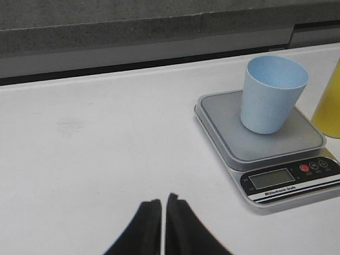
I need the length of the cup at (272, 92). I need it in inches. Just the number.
3.9

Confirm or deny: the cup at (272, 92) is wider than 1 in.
yes

